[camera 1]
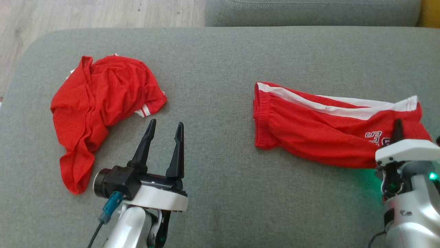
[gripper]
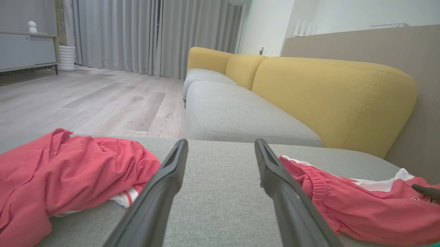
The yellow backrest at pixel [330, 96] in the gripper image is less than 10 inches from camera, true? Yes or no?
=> no
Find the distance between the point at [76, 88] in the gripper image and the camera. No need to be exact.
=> Seen from the camera, the point at [76, 88] in the gripper image lies at a depth of 68 inches.
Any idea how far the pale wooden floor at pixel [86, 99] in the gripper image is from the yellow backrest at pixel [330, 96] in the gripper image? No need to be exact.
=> From the pale wooden floor at pixel [86, 99] in the gripper image to the yellow backrest at pixel [330, 96] in the gripper image it is 75 inches.
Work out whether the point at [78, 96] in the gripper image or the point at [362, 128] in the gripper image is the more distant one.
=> Looking at the point at [78, 96] in the gripper image and the point at [362, 128] in the gripper image, the one further back is the point at [78, 96] in the gripper image.
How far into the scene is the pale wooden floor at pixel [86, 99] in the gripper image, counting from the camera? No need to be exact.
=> Seen from the camera, the pale wooden floor at pixel [86, 99] in the gripper image lies at a depth of 59 inches.
